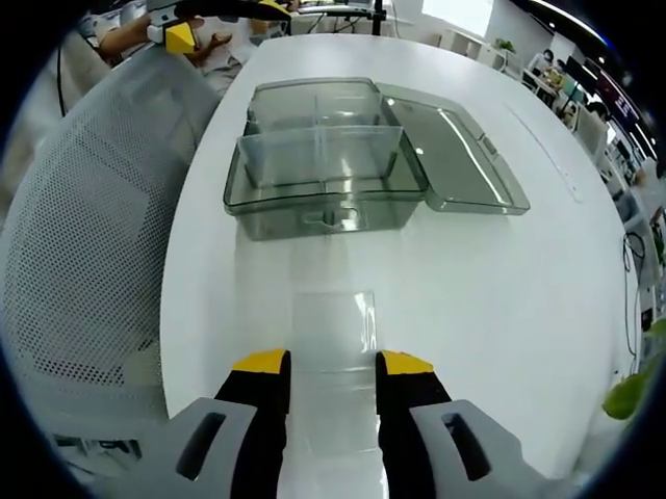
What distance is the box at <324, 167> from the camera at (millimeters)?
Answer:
158 mm or so.
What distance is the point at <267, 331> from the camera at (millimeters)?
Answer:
124 mm or so.
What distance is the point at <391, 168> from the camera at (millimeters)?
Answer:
158 mm or so.
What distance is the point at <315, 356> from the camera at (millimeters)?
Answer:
119 mm or so.
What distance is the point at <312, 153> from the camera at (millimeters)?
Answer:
141 mm or so.
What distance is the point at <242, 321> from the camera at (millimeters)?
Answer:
126 mm or so.
